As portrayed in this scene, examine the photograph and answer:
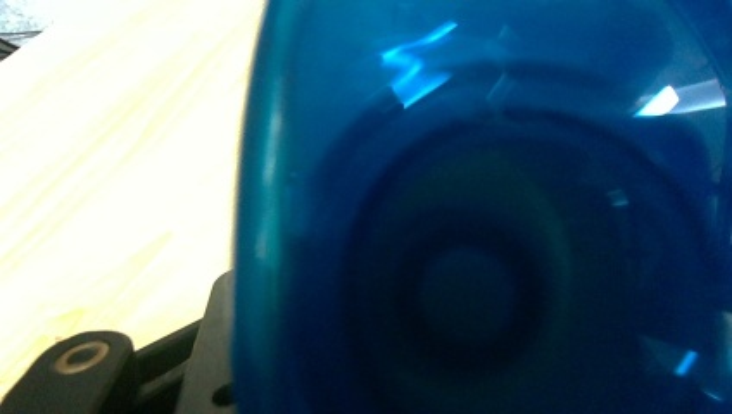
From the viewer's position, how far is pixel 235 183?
247mm

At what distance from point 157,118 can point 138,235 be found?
3.28 inches

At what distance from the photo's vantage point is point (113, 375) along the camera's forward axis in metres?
0.05

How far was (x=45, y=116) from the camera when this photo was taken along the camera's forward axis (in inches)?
10.52

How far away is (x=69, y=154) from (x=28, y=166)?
0.03m

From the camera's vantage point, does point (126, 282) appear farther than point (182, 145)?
No

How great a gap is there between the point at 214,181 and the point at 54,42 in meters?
0.18

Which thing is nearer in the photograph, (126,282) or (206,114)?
(126,282)

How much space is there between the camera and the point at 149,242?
24.1 cm

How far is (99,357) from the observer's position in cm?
5.6

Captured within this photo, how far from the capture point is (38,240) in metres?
0.24

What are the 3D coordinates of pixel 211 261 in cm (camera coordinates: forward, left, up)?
(23.6, 9.8, -3.4)

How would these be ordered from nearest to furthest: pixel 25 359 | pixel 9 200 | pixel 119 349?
pixel 119 349 → pixel 25 359 → pixel 9 200

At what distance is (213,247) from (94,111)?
0.455 feet

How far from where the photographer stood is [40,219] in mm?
249

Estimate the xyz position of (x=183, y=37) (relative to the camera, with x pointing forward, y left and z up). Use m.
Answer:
(0.277, 0.136, 0.127)

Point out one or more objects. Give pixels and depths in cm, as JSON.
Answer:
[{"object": "wooden table", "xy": [104, 173], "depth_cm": 25.4}]

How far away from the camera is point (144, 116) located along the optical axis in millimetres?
263
